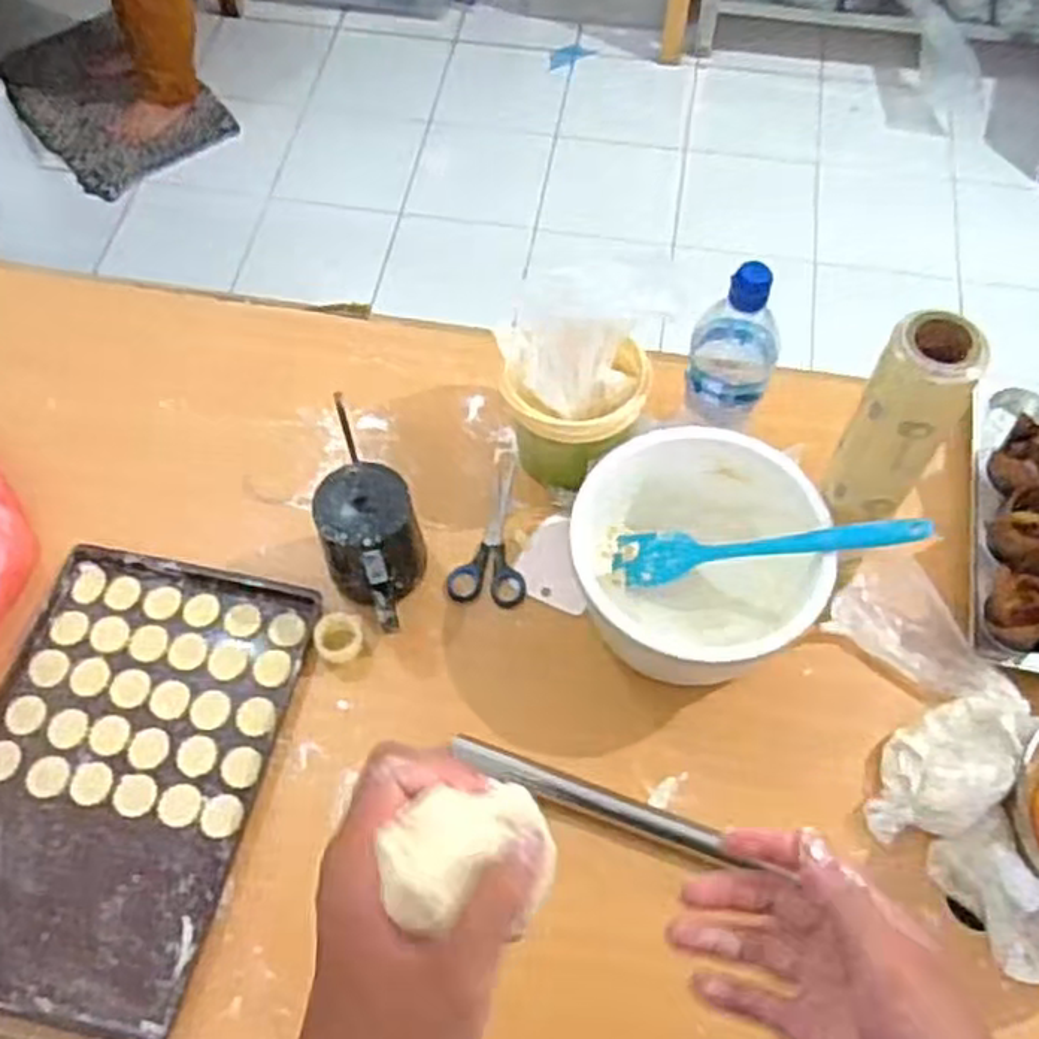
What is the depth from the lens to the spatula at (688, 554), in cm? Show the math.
Opposite edges: (611, 554), (932, 538)
Actual size parallel to the image plane: about 26.1 cm
Apparent size = sqrt((932 - 611)^2 + (554 - 538)^2) = 321 px
Focal length: about 970 px
Distance from the camera = focal length * actual size / apparent size = 970 * 26.1 / 321 = 78.9 cm
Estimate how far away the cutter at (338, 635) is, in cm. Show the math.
Opposite edges: (338, 611), (338, 665)
Actual size parallel to the image plane: about 4.6 cm
Apparent size = 665 - 611 = 54 px
Distance from the camera = focal length * actual size / apparent size = 970 * 4.6 / 54 = 82.6 cm
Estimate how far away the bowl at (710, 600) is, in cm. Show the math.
Opposite edges: (571, 555), (838, 555)
Actual size parallel to the image plane: about 22.6 cm
Apparent size = 838 - 571 = 267 px
Distance from the camera = focal length * actual size / apparent size = 970 * 22.6 / 267 = 82.1 cm
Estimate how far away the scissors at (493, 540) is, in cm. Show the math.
Opposite edges: (506, 447), (505, 609)
Actual size parallel to the image plane: about 15.2 cm
Apparent size = sqrt((506 - 505)^2 + (609 - 447)^2) = 162 px
Distance from the camera = focal length * actual size / apparent size = 970 * 15.2 / 162 = 91.0 cm
